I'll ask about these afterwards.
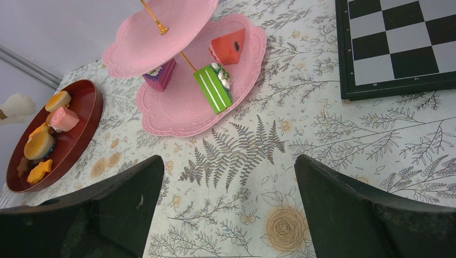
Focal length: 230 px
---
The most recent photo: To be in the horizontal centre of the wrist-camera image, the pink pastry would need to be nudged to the right.
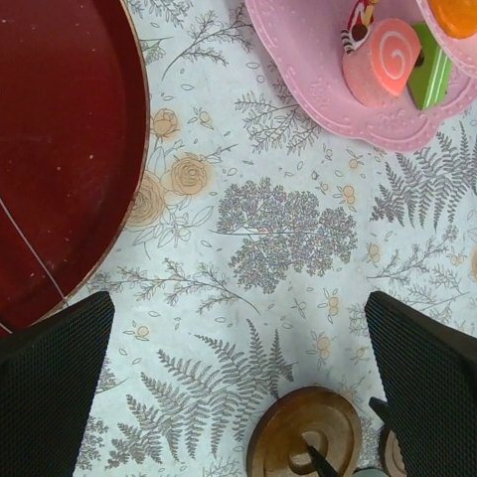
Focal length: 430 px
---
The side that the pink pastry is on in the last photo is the right.
